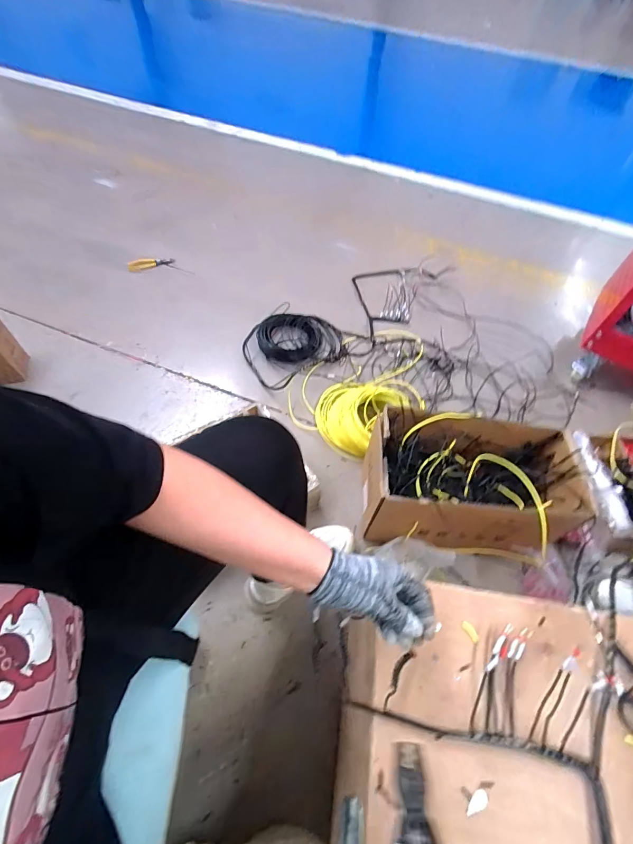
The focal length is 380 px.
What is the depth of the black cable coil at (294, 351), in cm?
117.0
